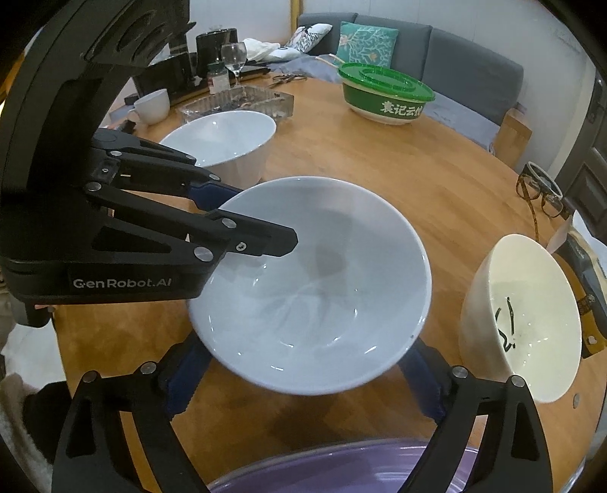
Less than 200 millimetres from the camera: is that where pixel (189, 442) is?
=> yes
Quick one: depth of pixel (235, 256)? Say it as you would aloud.
=> one hundred thirty-one millimetres
Tell me the distance from the viewpoint to pixel (330, 149). Say it as you would aloud.
=> two hundred sixty-nine millimetres
How much distance separates the camera from pixel (368, 71)? Say it as you would aloud.
=> three hundred eleven millimetres
